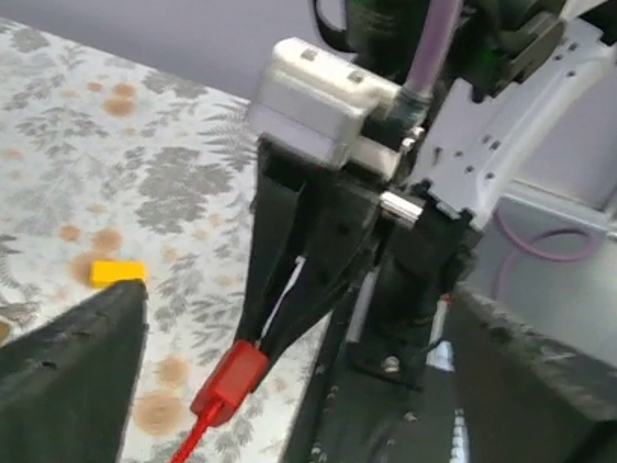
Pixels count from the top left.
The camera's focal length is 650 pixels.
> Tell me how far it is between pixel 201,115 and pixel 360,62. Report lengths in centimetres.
58.2 cm
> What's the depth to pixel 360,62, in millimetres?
309 mm
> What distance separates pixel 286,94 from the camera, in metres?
0.230 m
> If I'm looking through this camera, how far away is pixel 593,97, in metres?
0.807 m
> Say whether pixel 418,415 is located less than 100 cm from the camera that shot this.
yes
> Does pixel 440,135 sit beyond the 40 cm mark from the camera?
yes
